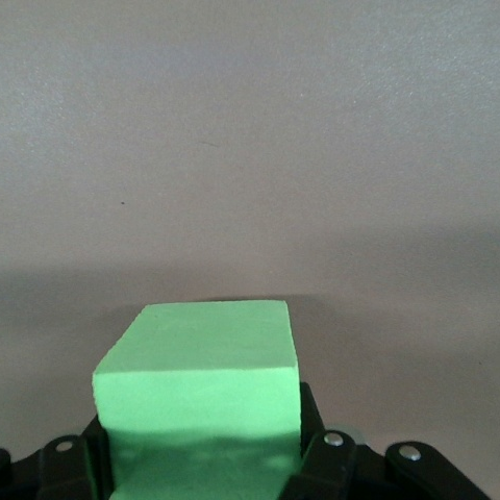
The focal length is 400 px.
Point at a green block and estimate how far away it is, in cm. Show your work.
Pixel: (197, 388)
Opposite edges: (97, 406), (299, 398)
Size in the image = sqrt((299 - 97)**2 + (406 - 398)**2) = 202 px
Real size ~ 5.8 cm
Depth = focal length * real size / size in the image = 400 * 5.8 / 202 = 11.5 cm
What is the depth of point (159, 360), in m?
0.12
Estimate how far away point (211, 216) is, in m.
0.19
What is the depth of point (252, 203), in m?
0.19
